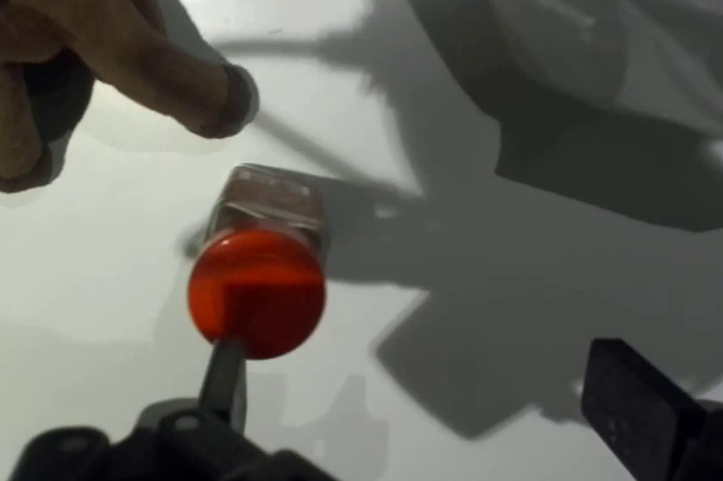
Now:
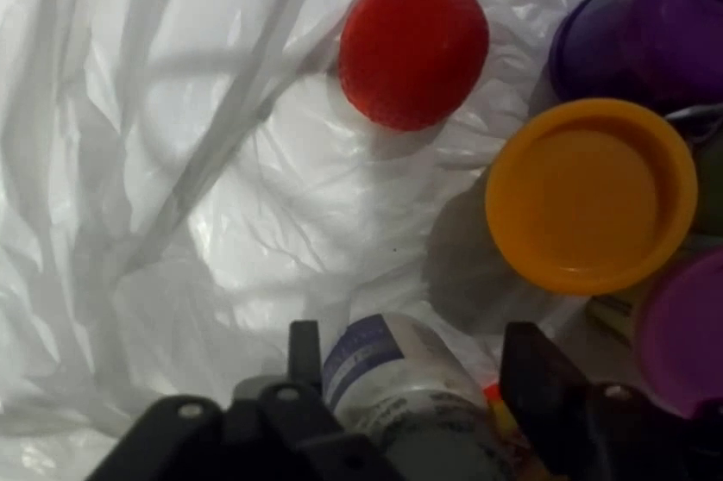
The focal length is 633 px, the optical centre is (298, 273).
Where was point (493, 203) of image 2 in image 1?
out of view
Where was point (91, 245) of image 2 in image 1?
out of view
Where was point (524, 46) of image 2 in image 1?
out of view
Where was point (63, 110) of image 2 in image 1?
out of view
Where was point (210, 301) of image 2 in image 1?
out of view
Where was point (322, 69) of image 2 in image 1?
out of view
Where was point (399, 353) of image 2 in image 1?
out of view
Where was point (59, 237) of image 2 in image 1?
out of view
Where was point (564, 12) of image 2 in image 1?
out of view
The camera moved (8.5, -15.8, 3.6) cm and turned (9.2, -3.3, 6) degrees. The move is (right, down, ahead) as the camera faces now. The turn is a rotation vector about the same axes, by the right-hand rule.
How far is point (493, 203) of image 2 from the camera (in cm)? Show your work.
Match in image 1: out of view, so can't triangulate
Estimated depth ≈ 16.5 cm
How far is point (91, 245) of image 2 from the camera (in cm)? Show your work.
Match in image 1: out of view, so can't triangulate
Estimated depth ≈ 17.0 cm
